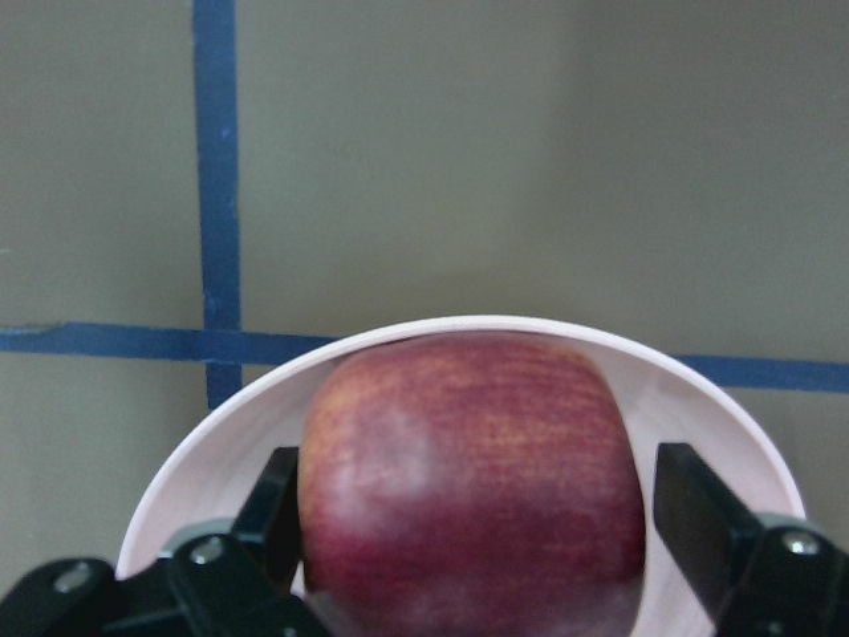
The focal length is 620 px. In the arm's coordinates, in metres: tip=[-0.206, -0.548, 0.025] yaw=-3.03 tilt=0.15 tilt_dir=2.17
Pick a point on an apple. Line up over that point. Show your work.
Apple: at (470, 498)
Spot straight below the gripper: (480, 466)
Offset right in the picture ≈ -0.007 m
Offset up in the picture ≈ 0.024 m (measured in the arm's xy plane; from this camera angle, the point appears below the landing spot)
Picture right, in the arm's axes = (cos(yaw), sin(yaw)) = (cos(-3.03), sin(-3.03)) = (-0.994, -0.111)
Picture up, in the arm's axes = (-sin(yaw), cos(yaw)) = (0.111, -0.994)
Move = offset right · picture right + offset up · picture up = -0.007 · (-0.994, -0.111) + 0.024 · (0.111, -0.994) = (0.010, -0.023) m
Target = tip + move = (-0.206, -0.548) + (0.010, -0.023) = (-0.196, -0.571) m
Length of the move = √(0.010² + (-0.023)²) = 0.025 m
Lined up already (within 0.02 m)? 0.025 ≥ 0.02, so no
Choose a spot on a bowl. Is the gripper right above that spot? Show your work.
Bowl: at (667, 404)
Spot straight below the gripper: (480, 466)
Offset right in the picture ≈ 0.051 m
Offset up in the picture ≈ 0.010 m
Picture right, in the arm's axes = (cos(yaw), sin(yaw)) = (cos(-3.03), sin(-3.03)) = (-0.994, -0.111)
Picture up, in the arm's axes = (-sin(yaw), cos(yaw)) = (0.111, -0.994)
Move = offset right · picture right + offset up · picture up = 0.051 · (-0.994, -0.111) + 0.010 · (0.111, -0.994) = (-0.050, -0.016) m
Target = tip + move = (-0.206, -0.548) + (-0.050, -0.016) = (-0.256, -0.564) m
Length of the move = √((-0.050)² + (-0.016)²) = 0.052 m
Lined up (within 0.02 m)? 0.052 ≥ 0.02, so no
